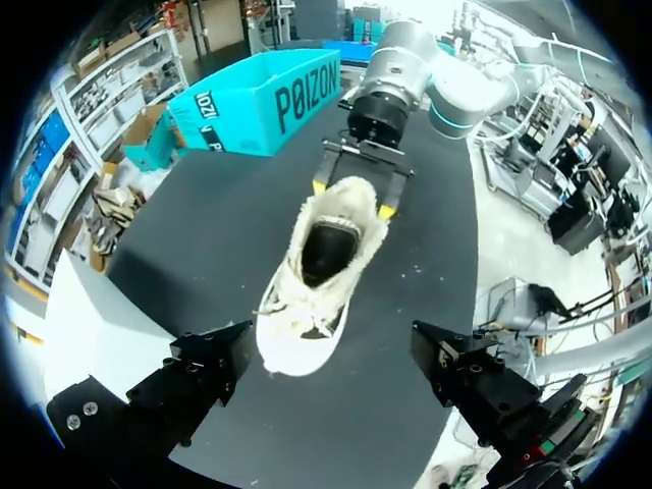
Prompt: Compute the depth of the spot at pixel [245, 384] in camera coordinates. Measure in m.
Response: 0.212 meters

Prompt: Looking at this photo, is the shoe at [317, 276] or the spot at pixel [492, 277] farther from where the picture was taken?
Response: the spot at pixel [492, 277]

Prompt: Is the spot at pixel [455, 330] more than 0.5 meters from where the picture was taken? Answer yes or no.
Response: no

Prompt: distance from camera to the spot at pixel [167, 155], in m?
Response: 1.196 meters

